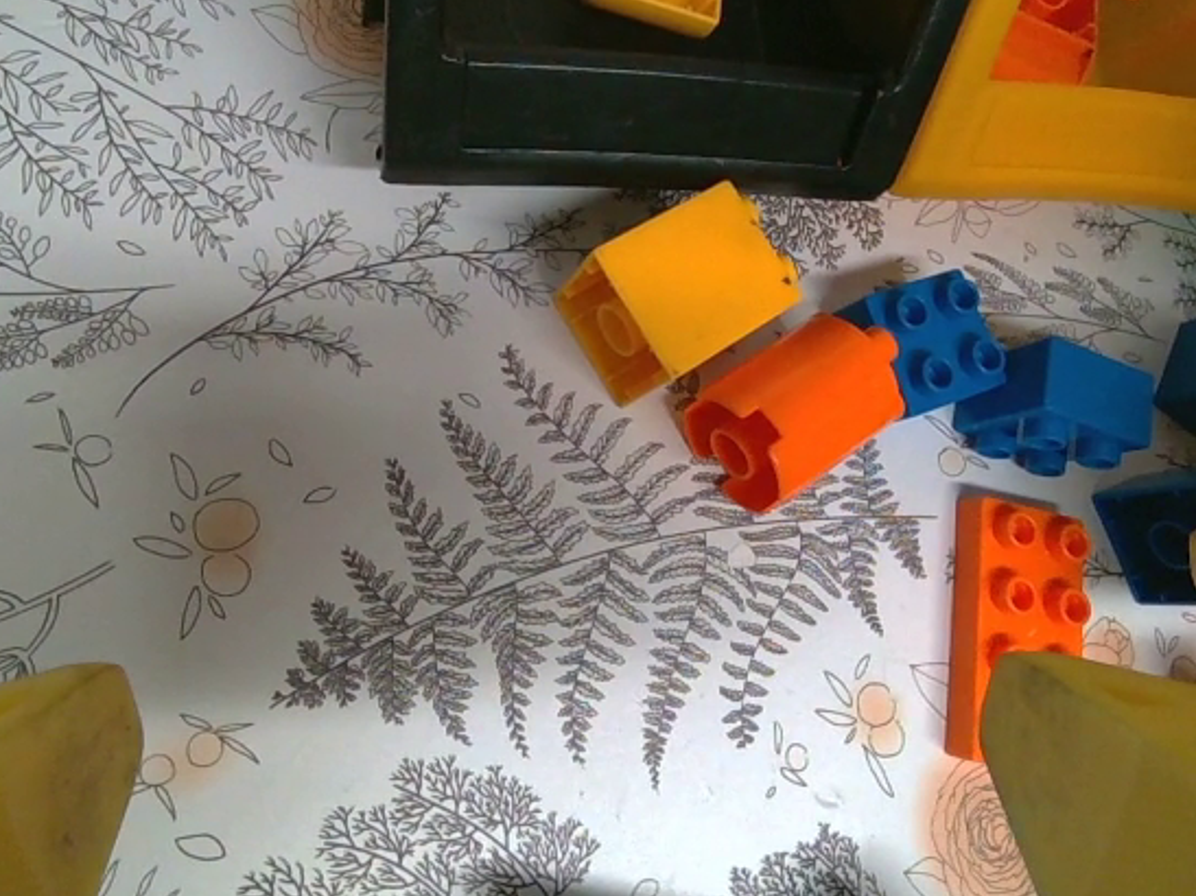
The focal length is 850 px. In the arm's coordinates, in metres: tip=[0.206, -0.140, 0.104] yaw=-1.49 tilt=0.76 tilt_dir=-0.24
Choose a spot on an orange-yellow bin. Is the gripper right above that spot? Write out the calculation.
Orange-yellow bin: pixel (1140, 134)
Going straight down, the gripper lands at: (430, 658)
Error right in the image ≈ 0.169 m
Error up in the image ≈ 0.123 m
Image right, in the arm's axes = (cos(yaw), sin(yaw)) = (cos(-1.49), sin(-1.49)) = (0.081, -0.997)
Image up, in the arm's axes = (-sin(yaw), cos(yaw)) = (0.997, 0.081)
Move = error right × image right + error up × image up = 0.169 × (0.081, -0.997) + 0.123 × (0.997, 0.081) = (0.136, -0.159) m
Goal = tip + move = (0.206, -0.140) + (0.136, -0.159) = (0.342, -0.299) m
Length of the move = √(0.136² + (-0.159)²) = 0.209 m
Lined up (within 0.02 m)? 0.209 ≥ 0.02, so no
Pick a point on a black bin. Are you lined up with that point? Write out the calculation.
Black bin: pixel (519, 84)
Going straight down, the gripper lands at: (430, 658)
Error right in the image ≈ 0.008 m
Error up in the image ≈ 0.111 m
Image right, in the arm's axes = (cos(yaw), sin(yaw)) = (cos(-1.49), sin(-1.49)) = (0.081, -0.997)
Image up, in the arm's axes = (-sin(yaw), cos(yaw)) = (0.997, 0.081)
Move = error right × image right + error up × image up = 0.008 × (0.081, -0.997) + 0.111 × (0.997, 0.081) = (0.111, 0.001) m
Goal = tip + move = (0.206, -0.140) + (0.111, 0.001) = (0.317, -0.139) m
Length of the move = √(0.111² + 0.001²) = 0.111 m
Lined up (within 0.02 m)? 0.111 ≥ 0.02, so no
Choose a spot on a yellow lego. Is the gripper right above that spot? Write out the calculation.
Yellow lego: pixel (694, 280)
Going straight down, the gripper lands at: (430, 658)
Error right in the image ≈ 0.049 m
Error up in the image ≈ 0.076 m
Image right, in the arm's axes = (cos(yaw), sin(yaw)) = (cos(-1.49), sin(-1.49)) = (0.081, -0.997)
Image up, in the arm's axes = (-sin(yaw), cos(yaw)) = (0.997, 0.081)
Move = error right × image right + error up × image up = 0.049 × (0.081, -0.997) + 0.076 × (0.997, 0.081) = (0.080, -0.043) m
Goal = tip + move = (0.206, -0.140) + (0.080, -0.043) = (0.286, -0.183) m
Length of the move = √(0.080² + (-0.043)²) = 0.091 m
Lined up (within 0.02 m)? 0.091 ≥ 0.02, so no
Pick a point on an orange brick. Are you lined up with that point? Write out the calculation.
Orange brick: pixel (1019, 553)
Going straight down, the gripper lands at: (430, 658)
Error right in the image ≈ 0.146 m
Error up in the image ≈ 0.021 m
Image right, in the arm's axes = (cos(yaw), sin(yaw)) = (cos(-1.49), sin(-1.49)) = (0.081, -0.997)
Image up, in the arm's axes = (-sin(yaw), cos(yaw)) = (0.997, 0.081)
Move = error right × image right + error up × image up = 0.146 × (0.081, -0.997) + 0.021 × (0.997, 0.081) = (0.033, -0.144) m
Goal = tip + move = (0.206, -0.140) + (0.033, -0.144) = (0.239, -0.284) m
Length of the move = √(0.033² + (-0.144)²) = 0.148 m
Lined up (within 0.02 m)? 0.148 ≥ 0.02, so no
